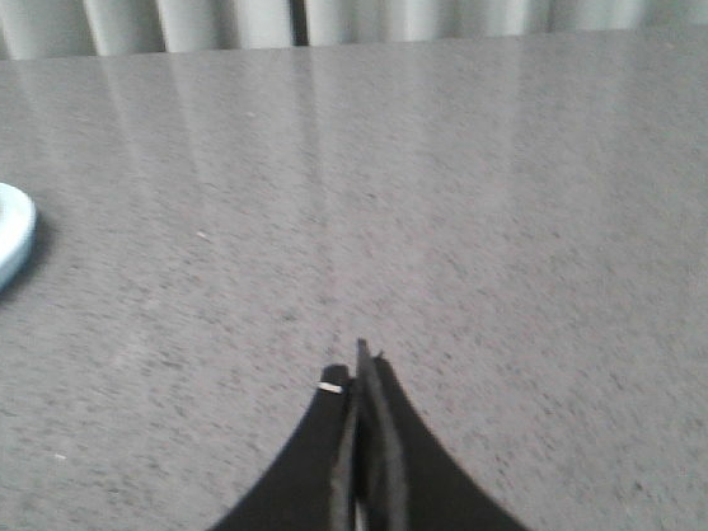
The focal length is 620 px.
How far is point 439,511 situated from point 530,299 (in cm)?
27.3

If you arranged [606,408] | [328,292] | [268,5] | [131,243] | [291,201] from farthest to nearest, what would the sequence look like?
[268,5]
[291,201]
[131,243]
[328,292]
[606,408]

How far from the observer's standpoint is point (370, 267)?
1.183 ft

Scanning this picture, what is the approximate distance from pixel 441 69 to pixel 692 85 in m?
0.224

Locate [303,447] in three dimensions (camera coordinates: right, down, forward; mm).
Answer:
(-7, 24, 84)

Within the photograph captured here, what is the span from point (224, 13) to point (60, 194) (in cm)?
38.8

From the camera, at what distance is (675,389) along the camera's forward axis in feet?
0.906

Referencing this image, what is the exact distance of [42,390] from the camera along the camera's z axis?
0.299 meters

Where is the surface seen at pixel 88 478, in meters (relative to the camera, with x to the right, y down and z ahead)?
(-0.107, 0.086, 0.258)

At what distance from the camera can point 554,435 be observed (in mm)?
261

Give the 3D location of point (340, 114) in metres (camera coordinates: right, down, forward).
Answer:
(-0.012, -0.133, 0.547)

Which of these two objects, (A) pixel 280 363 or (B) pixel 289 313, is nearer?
(A) pixel 280 363

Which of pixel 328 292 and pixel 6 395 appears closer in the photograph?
pixel 6 395

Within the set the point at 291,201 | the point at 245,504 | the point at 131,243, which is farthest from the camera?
the point at 291,201

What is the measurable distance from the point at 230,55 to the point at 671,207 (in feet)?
1.661

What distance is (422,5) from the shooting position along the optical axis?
2.303 ft

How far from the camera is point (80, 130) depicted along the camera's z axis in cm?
55.5

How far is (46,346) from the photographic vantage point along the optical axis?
1.065 feet

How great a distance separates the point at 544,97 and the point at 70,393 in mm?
443

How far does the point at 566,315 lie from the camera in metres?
0.318

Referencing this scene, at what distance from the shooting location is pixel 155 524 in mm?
240

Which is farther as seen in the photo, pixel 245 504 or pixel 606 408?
pixel 606 408

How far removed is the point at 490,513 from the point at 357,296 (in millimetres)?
271
